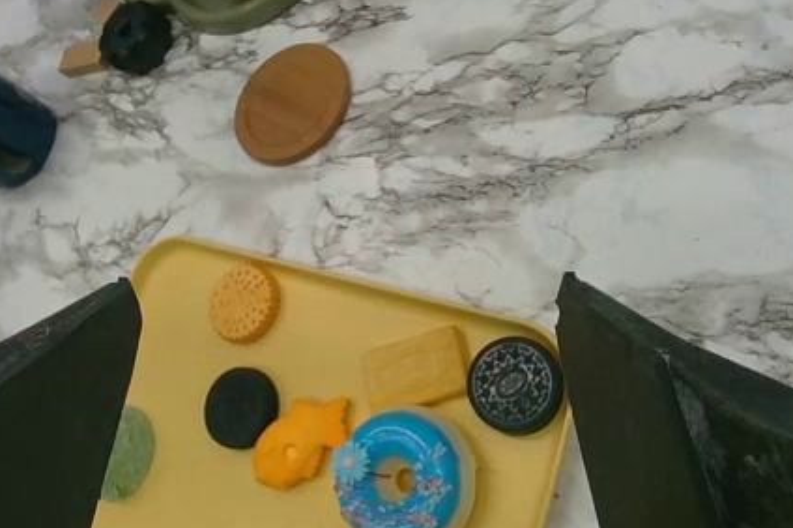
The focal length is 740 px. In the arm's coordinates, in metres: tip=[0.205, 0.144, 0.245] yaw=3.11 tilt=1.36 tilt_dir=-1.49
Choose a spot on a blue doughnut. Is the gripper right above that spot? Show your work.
Blue doughnut: at (414, 519)
Spot straight below the gripper: (597, 446)
Error right in the image ≈ -0.078 m
Error up in the image ≈ -0.029 m
Image right, in the arm's axes = (cos(yaw), sin(yaw)) = (cos(3.11), sin(3.11)) = (-1.000, 0.032)
Image up, in the arm's axes = (-sin(yaw), cos(yaw)) = (-0.032, -1.000)
Move = error right × image right + error up × image up = -0.078 × (-1.000, 0.032) + (-0.029) × (-0.032, -1.000) = (0.079, 0.027) m
Target = tip + move = (0.205, 0.144) + (0.079, 0.027) = (0.284, 0.171) m
Distance to move = √(0.079² + 0.027²) = 0.083 m
Lined up (within 0.02 m)? 0.083 ≥ 0.02, so no
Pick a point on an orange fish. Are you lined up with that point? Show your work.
Orange fish: at (288, 452)
Spot straight below the gripper: (597, 446)
Error right in the image ≈ -0.156 m
Error up in the image ≈ 0.007 m
Image right, in the arm's axes = (cos(yaw), sin(yaw)) = (cos(3.11), sin(3.11)) = (-1.000, 0.032)
Image up, in the arm's axes = (-sin(yaw), cos(yaw)) = (-0.032, -1.000)
Move = error right × image right + error up × image up = -0.156 × (-1.000, 0.032) + 0.007 × (-0.032, -1.000) = (0.156, -0.012) m
Target = tip + move = (0.205, 0.144) + (0.156, -0.012) = (0.361, 0.132) m
Distance to move = √(0.156² + (-0.012)²) = 0.156 m
Lined up (within 0.02 m)? 0.156 ≥ 0.02, so no
